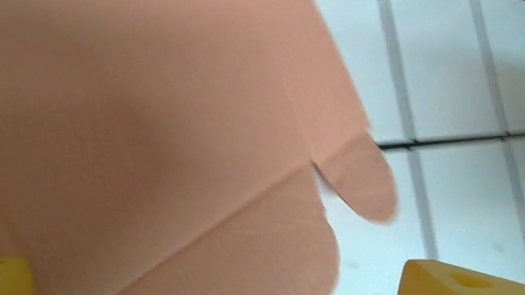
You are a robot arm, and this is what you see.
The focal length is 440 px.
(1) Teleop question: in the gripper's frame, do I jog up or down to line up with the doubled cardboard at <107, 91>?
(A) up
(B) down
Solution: A
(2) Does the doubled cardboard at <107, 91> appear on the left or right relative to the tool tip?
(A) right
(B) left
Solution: B
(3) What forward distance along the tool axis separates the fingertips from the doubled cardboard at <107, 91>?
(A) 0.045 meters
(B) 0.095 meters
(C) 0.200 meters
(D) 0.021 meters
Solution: A
